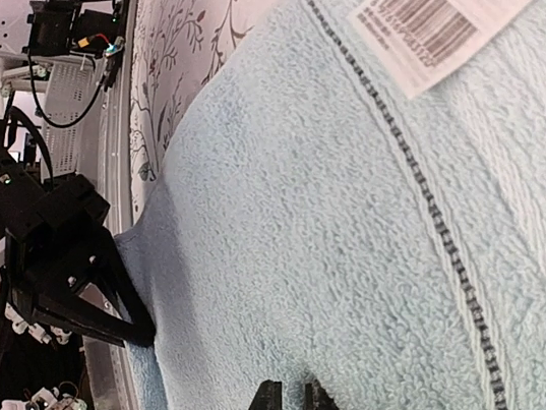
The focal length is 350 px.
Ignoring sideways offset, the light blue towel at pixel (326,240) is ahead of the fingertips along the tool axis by 22 millimetres.
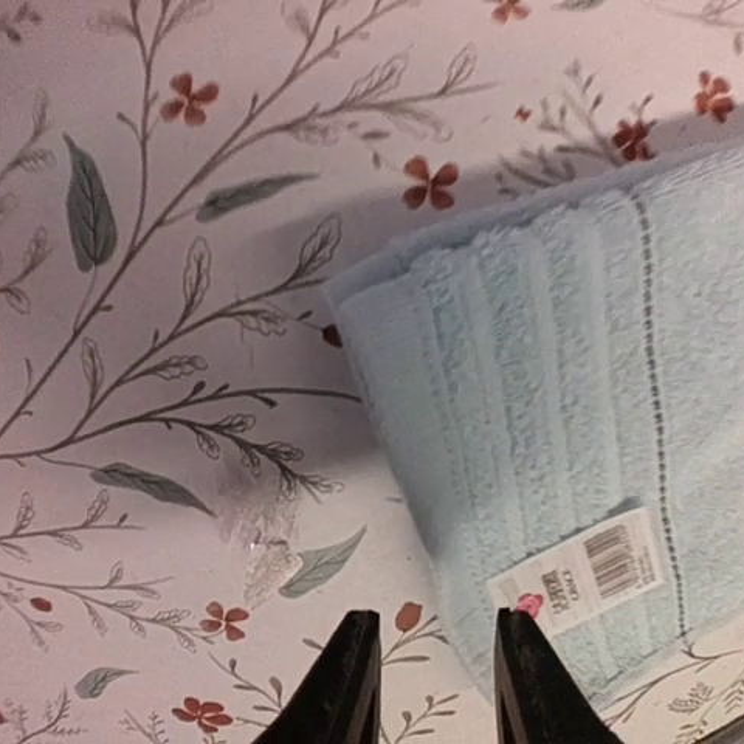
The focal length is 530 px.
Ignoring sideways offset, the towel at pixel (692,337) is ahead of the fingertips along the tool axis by 57 millimetres.
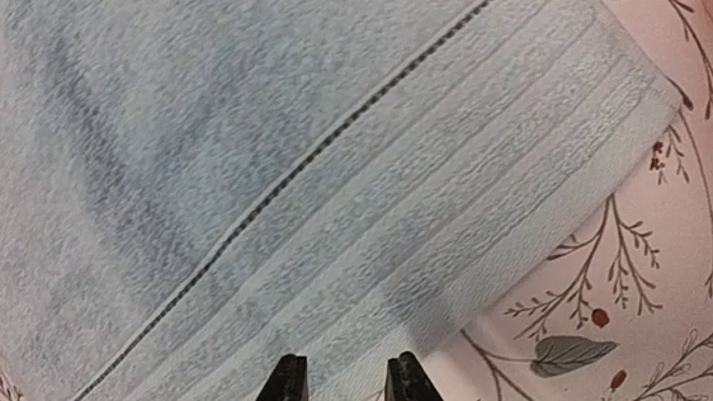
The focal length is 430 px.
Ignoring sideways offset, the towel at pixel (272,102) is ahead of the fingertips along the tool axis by 63 millimetres.
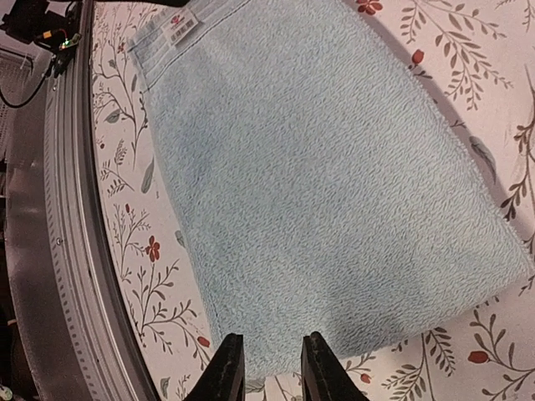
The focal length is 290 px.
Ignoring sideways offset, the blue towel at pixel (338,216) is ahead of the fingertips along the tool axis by 52 millimetres.
